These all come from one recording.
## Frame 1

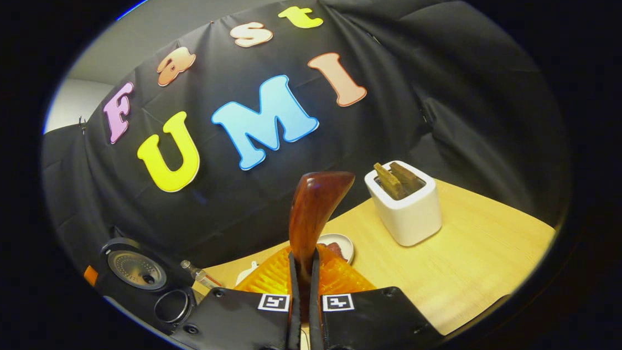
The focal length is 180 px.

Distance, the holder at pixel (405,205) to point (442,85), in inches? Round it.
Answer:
26 inches
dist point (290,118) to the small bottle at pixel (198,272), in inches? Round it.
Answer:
Just about 30 inches.
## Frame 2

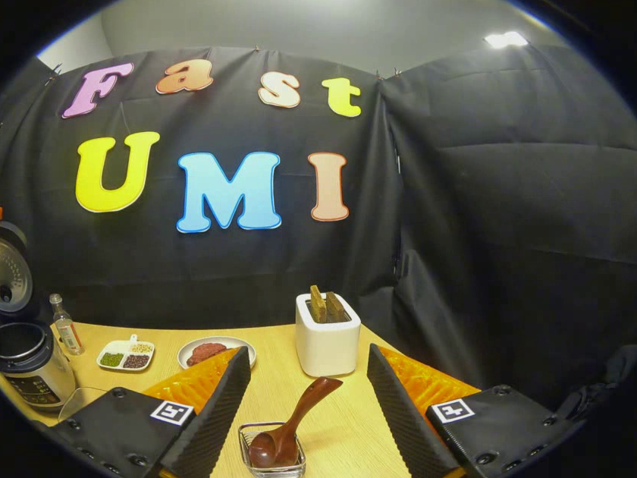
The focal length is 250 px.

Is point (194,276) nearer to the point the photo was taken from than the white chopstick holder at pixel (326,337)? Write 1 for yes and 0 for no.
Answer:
0
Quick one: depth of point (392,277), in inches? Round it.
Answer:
41 inches or so.
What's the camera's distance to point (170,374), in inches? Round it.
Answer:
Close to 16 inches.
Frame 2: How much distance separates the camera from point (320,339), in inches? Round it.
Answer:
Maybe 17 inches.
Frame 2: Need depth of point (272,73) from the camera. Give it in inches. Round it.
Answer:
32 inches.
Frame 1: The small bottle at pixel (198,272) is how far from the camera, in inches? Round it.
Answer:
17 inches.
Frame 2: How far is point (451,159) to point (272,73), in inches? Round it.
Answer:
About 34 inches.
